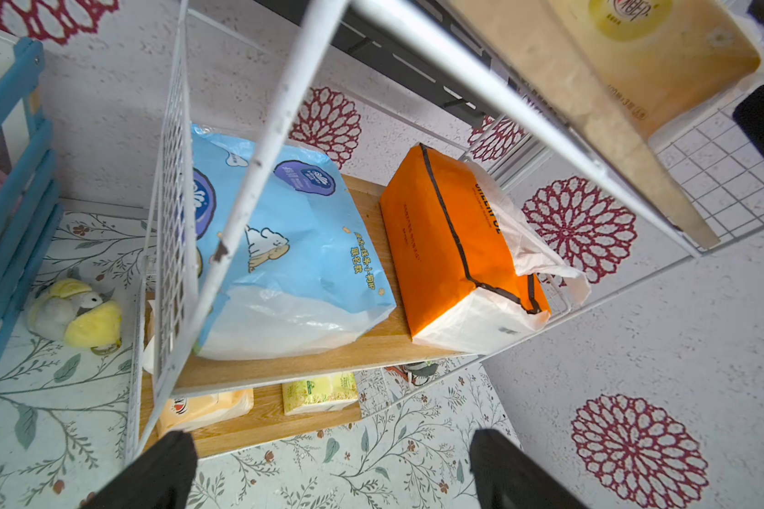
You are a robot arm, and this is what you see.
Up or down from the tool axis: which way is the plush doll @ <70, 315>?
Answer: Down
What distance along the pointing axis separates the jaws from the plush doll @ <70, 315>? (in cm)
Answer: 19.1 centimeters
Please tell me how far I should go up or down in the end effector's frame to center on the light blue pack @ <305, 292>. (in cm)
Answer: Up by 1.3 centimeters
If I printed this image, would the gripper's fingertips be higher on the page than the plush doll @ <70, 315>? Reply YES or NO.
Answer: NO
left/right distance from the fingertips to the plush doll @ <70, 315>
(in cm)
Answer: Left by 26.6 centimeters
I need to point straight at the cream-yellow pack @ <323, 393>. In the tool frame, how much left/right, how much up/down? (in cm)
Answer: Left by 2.1 centimeters / down by 21.6 centimeters
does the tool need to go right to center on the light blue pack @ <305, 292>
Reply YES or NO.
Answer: NO
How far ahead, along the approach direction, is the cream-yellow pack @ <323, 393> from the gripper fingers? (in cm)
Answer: 22.0 centimeters
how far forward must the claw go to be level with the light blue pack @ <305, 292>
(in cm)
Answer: 6.5 centimeters
